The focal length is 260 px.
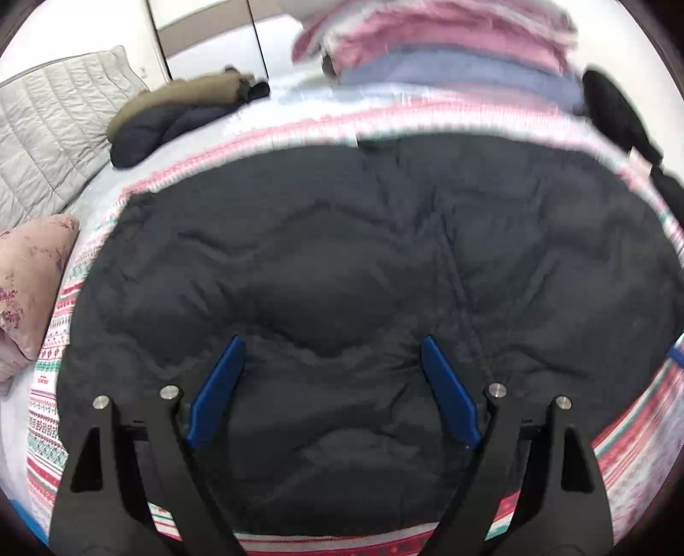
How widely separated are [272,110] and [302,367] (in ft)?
2.223

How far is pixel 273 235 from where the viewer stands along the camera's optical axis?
152 mm

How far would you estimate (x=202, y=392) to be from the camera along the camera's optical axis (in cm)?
6.8

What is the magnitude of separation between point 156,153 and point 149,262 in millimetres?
713

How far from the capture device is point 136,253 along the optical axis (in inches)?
6.41

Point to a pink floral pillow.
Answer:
(25, 282)

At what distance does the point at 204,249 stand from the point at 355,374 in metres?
0.118

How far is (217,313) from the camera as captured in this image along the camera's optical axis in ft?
0.424

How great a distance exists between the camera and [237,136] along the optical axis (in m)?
0.494

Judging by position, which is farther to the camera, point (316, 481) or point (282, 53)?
point (282, 53)

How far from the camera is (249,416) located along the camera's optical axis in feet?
0.295

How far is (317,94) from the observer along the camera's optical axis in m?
0.587

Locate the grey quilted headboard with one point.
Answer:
[46,132]

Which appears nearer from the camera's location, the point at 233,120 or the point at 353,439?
the point at 353,439

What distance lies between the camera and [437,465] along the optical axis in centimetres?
7.5

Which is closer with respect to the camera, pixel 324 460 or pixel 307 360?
pixel 324 460

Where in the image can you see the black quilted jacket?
[364, 265]

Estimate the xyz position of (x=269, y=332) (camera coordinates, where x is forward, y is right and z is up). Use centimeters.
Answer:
(12.4, -3.2, -2.9)

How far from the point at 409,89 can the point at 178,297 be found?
25.37 inches

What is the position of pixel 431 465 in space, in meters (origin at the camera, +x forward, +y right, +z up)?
(0.076, 0.037, -0.073)
